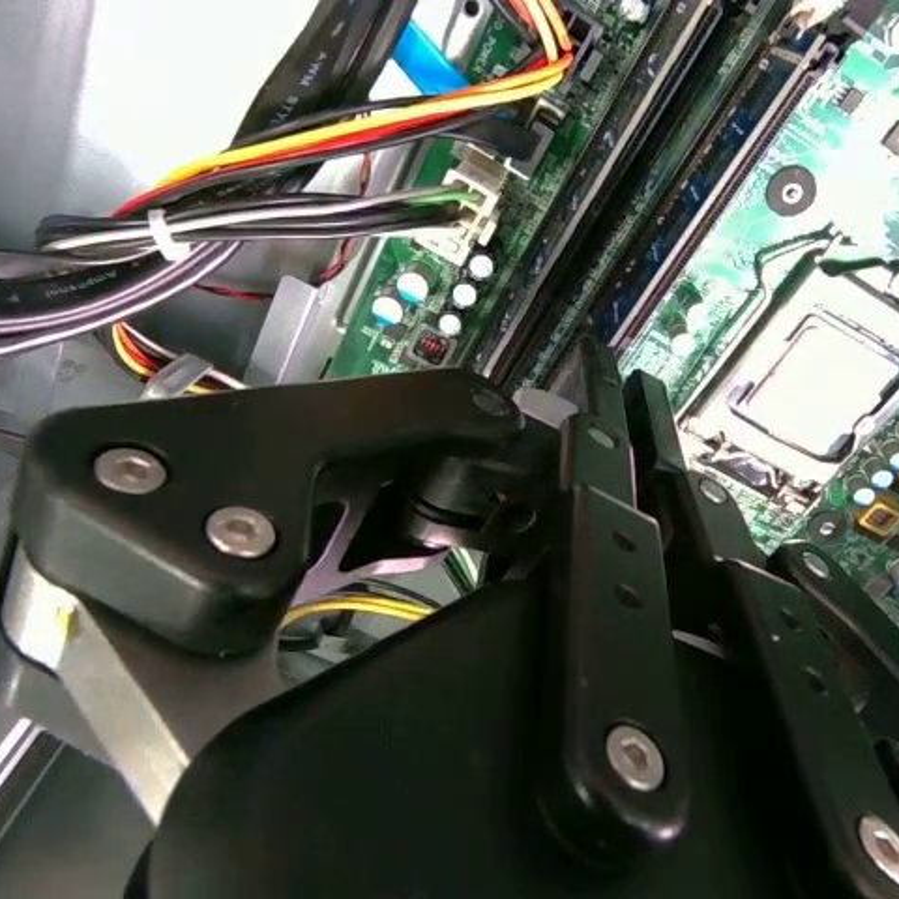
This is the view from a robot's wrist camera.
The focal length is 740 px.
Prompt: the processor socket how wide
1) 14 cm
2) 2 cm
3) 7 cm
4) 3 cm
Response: 3

